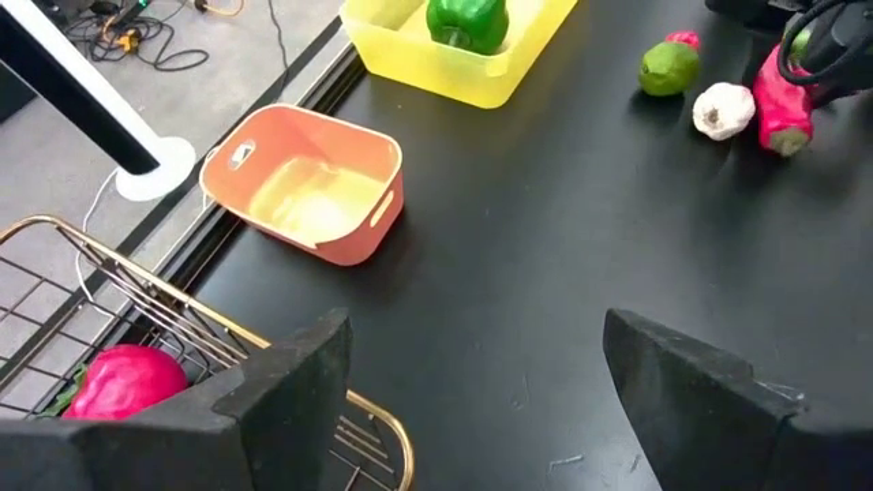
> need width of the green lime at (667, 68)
I'd estimate 0.050 m.
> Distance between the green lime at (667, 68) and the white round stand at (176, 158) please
Close to 1.723 m.
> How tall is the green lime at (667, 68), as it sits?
It stands 0.041 m high.
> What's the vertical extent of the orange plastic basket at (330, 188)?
It's 0.059 m tall.
